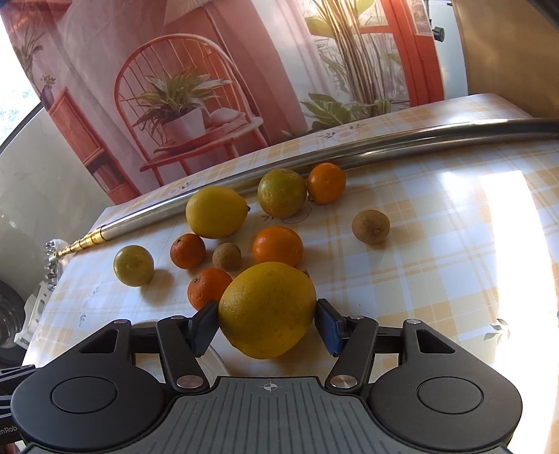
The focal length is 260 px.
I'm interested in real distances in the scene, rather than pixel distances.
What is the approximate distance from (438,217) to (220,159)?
703 millimetres

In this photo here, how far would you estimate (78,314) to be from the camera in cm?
30.3

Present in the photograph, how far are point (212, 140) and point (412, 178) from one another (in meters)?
0.641

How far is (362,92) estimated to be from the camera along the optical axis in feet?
1.787

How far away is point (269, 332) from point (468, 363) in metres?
0.085

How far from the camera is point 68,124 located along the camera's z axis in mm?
702

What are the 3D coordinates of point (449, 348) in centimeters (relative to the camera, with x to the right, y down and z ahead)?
(5.8, 3.3, 6.4)

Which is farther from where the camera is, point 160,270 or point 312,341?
point 160,270

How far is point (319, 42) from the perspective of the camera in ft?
1.544

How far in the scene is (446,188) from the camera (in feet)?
0.650

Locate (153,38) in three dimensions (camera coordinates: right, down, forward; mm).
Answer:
(-304, -550, 484)

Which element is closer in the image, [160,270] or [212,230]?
[212,230]

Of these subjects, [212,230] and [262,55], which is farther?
[262,55]

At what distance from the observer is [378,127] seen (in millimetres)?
322

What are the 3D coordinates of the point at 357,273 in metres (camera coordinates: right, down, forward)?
(0.066, 0.021, 0.184)

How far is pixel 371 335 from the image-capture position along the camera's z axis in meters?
0.080

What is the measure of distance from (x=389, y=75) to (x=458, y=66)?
20.8 centimetres

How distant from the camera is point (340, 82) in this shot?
1.778 ft

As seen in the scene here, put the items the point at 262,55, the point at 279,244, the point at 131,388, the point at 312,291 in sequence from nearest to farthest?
the point at 131,388, the point at 312,291, the point at 279,244, the point at 262,55

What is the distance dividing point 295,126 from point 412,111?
0.394 metres

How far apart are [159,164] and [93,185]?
60.2 centimetres

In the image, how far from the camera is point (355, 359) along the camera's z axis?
0.222 ft

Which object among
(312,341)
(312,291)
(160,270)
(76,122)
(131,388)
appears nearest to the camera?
(131,388)
